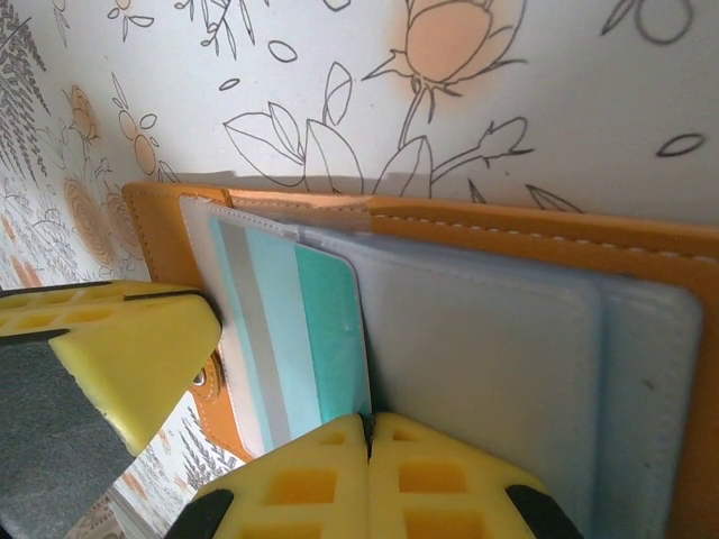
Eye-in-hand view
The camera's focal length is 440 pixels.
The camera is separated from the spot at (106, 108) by 13.4 cm.
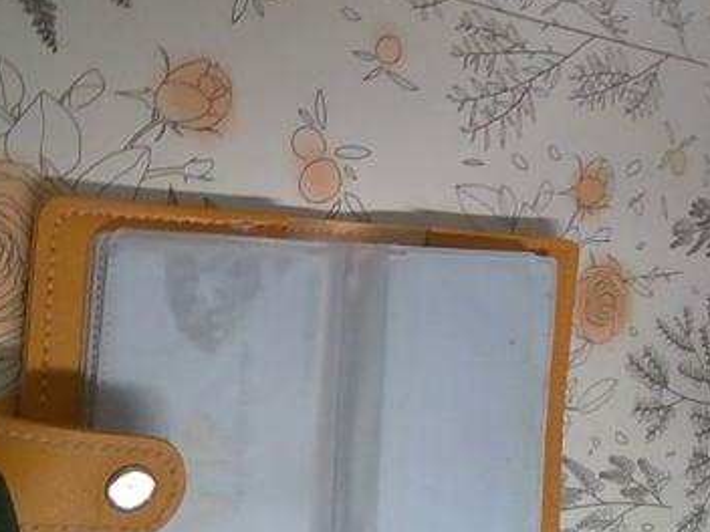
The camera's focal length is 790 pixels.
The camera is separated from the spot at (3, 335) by 16.5 cm.
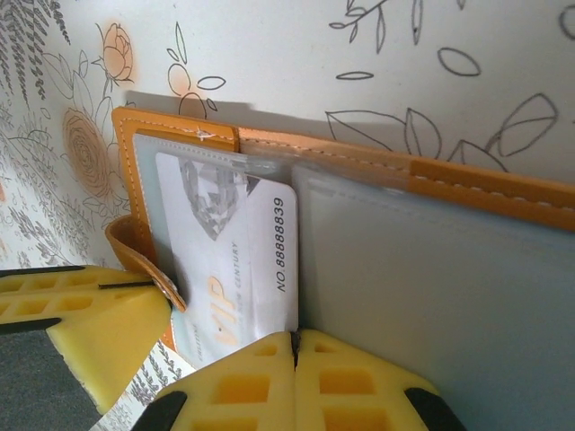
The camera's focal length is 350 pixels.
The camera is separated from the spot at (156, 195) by 11.3 cm.
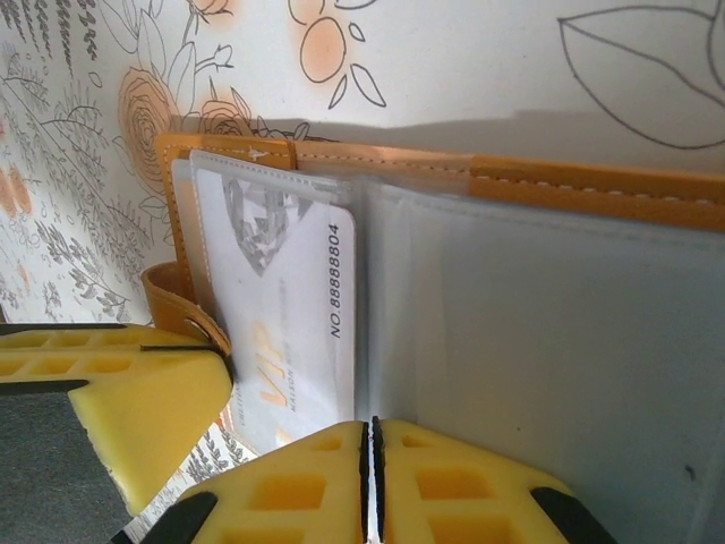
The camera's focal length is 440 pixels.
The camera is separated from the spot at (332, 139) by 9.2 cm.
